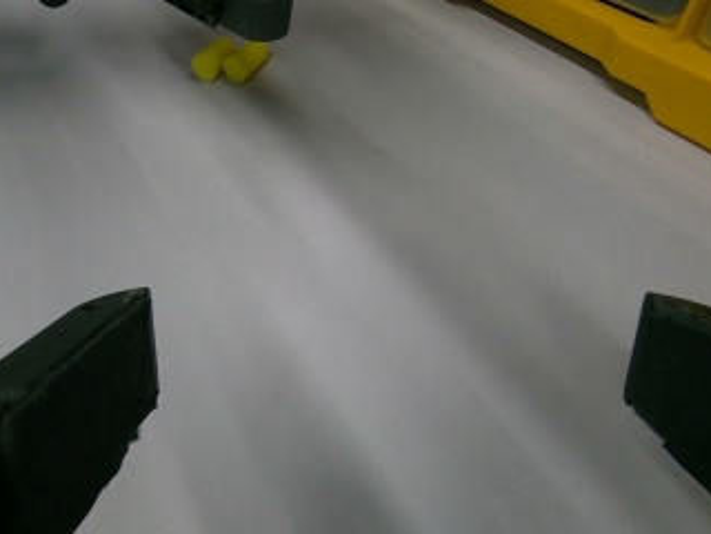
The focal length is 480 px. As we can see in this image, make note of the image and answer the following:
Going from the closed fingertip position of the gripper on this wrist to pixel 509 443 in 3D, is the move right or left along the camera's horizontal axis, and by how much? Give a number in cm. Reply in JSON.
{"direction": "right", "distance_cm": 3.4}

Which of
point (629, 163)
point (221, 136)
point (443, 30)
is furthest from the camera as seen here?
point (443, 30)

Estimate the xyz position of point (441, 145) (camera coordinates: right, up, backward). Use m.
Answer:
(0.034, 0.048, -0.191)

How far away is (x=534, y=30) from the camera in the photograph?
0.761ft

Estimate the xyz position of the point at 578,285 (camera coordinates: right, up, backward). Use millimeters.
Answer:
(69, -6, -150)

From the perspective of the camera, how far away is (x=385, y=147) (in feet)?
0.633

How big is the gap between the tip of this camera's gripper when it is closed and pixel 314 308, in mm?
45

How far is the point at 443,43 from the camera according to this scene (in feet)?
0.761

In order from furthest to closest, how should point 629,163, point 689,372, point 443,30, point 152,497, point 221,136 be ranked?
point 443,30, point 221,136, point 629,163, point 152,497, point 689,372

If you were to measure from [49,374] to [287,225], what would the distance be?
118 mm

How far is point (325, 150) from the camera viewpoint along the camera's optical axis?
19.5 cm

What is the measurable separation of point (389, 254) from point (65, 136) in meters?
0.162

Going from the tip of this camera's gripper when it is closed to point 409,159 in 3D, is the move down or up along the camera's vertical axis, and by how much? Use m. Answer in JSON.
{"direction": "up", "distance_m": 0.048}

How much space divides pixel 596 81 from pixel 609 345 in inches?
4.96

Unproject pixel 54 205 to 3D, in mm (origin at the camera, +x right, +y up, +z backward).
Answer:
(-121, 25, -189)

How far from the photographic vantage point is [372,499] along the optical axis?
0.120 m

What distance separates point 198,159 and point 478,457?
15.3 centimetres

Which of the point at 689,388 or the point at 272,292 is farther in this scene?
the point at 272,292

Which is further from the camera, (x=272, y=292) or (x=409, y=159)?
(x=409, y=159)

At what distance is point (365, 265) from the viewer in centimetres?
16.1

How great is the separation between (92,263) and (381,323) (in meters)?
0.106

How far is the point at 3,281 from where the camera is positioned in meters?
0.169

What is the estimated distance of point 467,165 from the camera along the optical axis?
184 mm

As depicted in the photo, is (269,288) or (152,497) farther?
(269,288)

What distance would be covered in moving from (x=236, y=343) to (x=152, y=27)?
212mm

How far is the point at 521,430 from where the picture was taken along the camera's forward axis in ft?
0.415

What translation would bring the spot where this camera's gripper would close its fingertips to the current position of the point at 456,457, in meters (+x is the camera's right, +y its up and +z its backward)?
(0.020, -0.042, -0.011)
